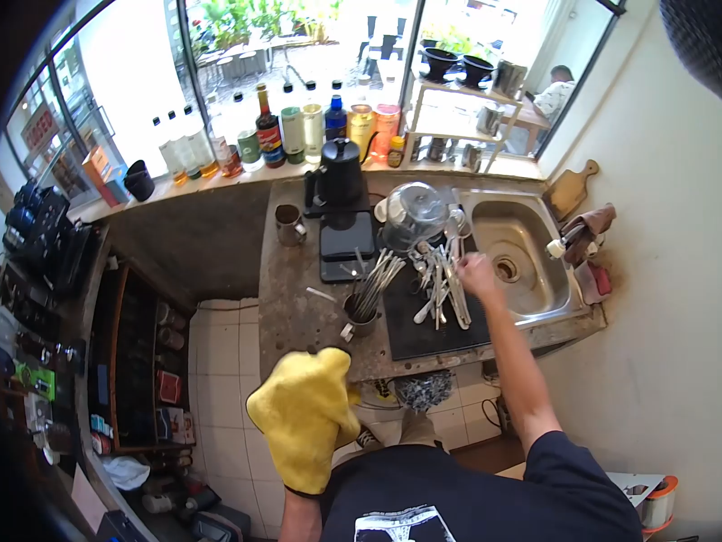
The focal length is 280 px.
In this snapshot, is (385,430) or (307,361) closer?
(307,361)

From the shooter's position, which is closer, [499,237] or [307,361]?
[307,361]

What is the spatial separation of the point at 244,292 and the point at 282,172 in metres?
0.856

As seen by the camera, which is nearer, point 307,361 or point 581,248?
point 307,361

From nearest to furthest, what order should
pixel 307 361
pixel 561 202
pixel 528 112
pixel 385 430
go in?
pixel 307 361
pixel 561 202
pixel 385 430
pixel 528 112

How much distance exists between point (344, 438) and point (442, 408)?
1.092 meters

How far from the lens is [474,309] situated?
0.635 m

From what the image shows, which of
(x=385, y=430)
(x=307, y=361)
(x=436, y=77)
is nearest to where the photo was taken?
(x=307, y=361)

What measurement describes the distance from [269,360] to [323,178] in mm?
483

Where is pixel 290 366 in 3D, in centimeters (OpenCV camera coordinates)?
(-11.6, 15.0, 41.6)

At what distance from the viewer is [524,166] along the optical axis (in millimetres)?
889

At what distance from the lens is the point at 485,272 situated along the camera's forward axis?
473mm

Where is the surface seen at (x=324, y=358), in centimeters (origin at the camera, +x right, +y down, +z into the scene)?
(-5.7, 13.1, 40.3)

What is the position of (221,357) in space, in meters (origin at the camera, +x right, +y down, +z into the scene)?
(-0.783, 0.462, 1.334)

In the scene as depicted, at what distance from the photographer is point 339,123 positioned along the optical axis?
0.721 metres

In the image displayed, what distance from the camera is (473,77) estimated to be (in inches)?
22.42

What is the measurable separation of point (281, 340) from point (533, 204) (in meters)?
0.934

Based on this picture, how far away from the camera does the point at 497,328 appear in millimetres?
419

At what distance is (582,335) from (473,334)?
1.338 feet

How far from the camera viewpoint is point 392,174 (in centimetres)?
86.4

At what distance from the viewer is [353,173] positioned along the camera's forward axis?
2.377ft

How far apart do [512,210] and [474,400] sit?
0.981 meters

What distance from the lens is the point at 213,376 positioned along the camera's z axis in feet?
4.295
